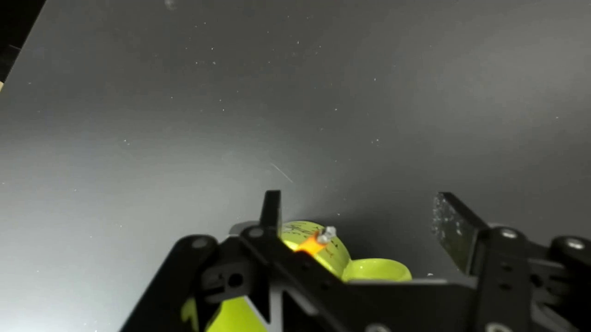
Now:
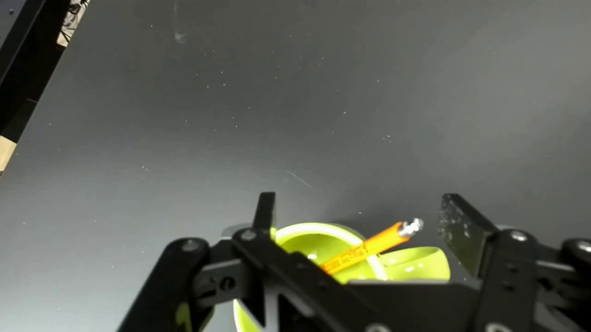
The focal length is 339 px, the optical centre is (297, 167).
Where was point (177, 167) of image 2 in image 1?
[159, 146]
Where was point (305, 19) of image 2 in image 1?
out of view
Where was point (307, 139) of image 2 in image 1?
[295, 132]
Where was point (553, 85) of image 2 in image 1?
[556, 104]
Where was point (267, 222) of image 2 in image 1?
on the gripper
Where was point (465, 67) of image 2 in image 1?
[469, 73]
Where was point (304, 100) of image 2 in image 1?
[295, 90]
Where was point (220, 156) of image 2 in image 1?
[204, 140]
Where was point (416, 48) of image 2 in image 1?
[420, 45]
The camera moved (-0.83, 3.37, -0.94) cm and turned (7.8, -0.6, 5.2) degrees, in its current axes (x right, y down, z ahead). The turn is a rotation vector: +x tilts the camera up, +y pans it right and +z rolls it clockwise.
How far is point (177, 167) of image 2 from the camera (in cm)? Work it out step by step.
Match in image 1: (159, 146)
Lens distortion: small
Without the rotation = (159, 146) rotated by (-7.8, 0.6, -5.2) degrees = (163, 205)
Shift in y = 205 - 167 = 38 px
Pixels from centre = 205 - 167 = 38 px
Depth = (focal length * move down - pixels from centre * move ahead) / shift = (339 * 3.37 - 38 * (-0.94)) / 38 = (1142.43 - (-35.72)) / 38 = 1178.15 / 38 = 31.0 cm
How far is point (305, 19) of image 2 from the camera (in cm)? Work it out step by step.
Match in image 1: out of view, so can't triangulate
Depth ≈ 31.0 cm
